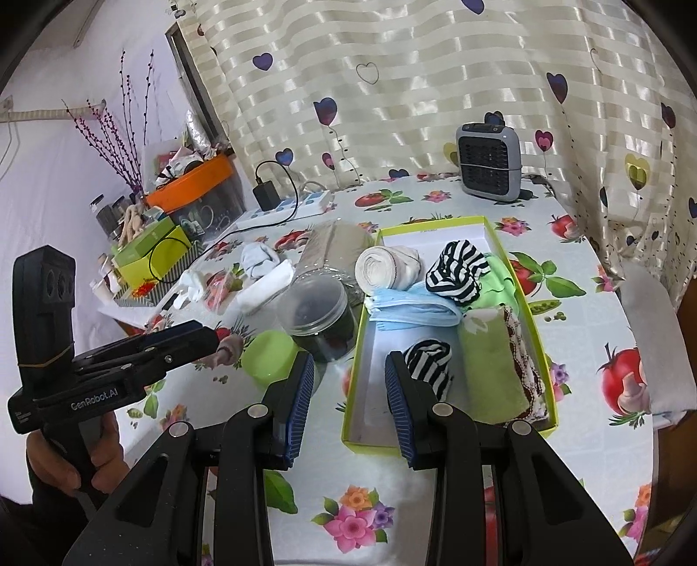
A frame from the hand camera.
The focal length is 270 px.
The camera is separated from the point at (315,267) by 0.282 meters.
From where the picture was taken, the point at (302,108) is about 0.505 meters away.
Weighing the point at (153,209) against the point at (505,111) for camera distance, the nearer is the point at (505,111).
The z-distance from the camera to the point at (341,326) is 0.244 meters.
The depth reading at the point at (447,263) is 0.231 meters.
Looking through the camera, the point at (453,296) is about 0.216 meters away.
